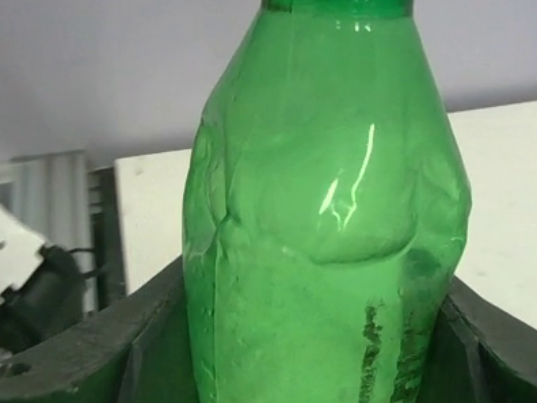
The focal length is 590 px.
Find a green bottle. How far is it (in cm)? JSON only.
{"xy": [330, 197], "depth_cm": 9.5}
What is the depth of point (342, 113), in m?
0.09
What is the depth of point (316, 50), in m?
0.09
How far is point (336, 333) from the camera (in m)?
0.10
